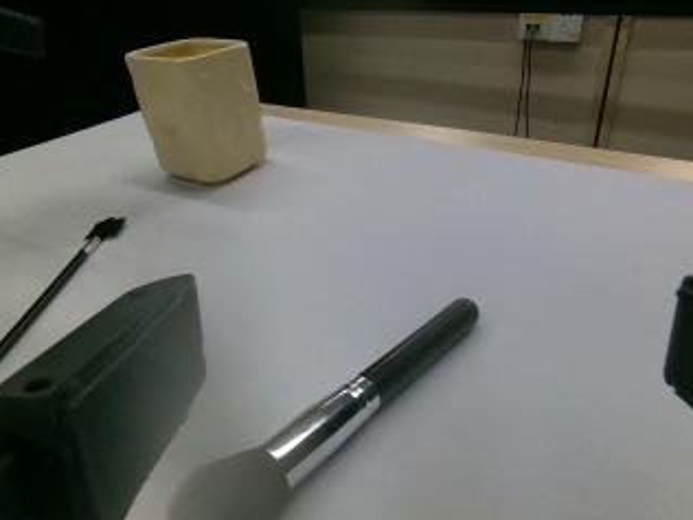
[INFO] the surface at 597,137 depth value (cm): 136.4
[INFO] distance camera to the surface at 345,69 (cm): 167.3
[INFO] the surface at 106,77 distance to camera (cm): 93.1
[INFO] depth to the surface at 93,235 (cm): 37.1
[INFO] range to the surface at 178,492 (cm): 19.0
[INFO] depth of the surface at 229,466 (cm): 17.6
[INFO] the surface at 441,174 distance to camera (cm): 41.4
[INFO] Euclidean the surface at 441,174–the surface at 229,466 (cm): 30.9
